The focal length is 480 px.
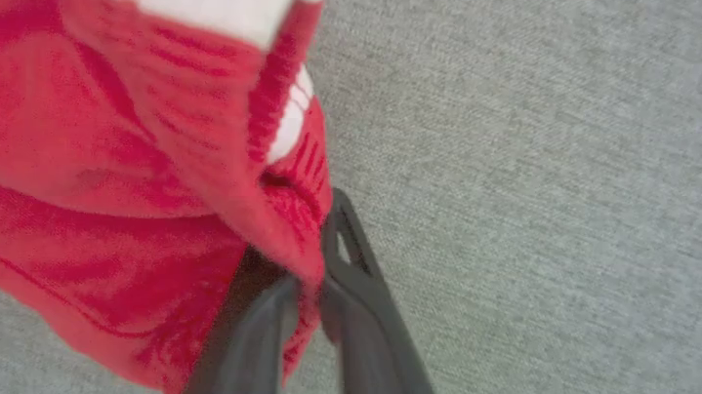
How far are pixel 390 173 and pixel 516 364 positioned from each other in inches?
2.30

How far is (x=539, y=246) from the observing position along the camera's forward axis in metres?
0.128

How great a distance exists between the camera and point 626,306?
5.15 inches

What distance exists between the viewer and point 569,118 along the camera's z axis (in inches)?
4.91

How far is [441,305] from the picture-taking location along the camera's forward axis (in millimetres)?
130

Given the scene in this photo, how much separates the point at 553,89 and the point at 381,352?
0.086 m

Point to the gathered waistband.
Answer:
(290, 215)

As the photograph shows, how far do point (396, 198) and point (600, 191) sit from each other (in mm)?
50

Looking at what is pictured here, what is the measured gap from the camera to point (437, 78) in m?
0.122

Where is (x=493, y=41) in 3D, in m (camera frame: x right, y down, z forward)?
(0.035, -0.039, 0.122)

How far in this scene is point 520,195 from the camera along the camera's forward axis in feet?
0.415

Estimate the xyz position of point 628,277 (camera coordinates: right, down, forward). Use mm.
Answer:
(68, 19, 130)

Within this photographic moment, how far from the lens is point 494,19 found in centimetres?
12.2

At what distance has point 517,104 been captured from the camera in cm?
12.4

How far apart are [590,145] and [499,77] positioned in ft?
0.091
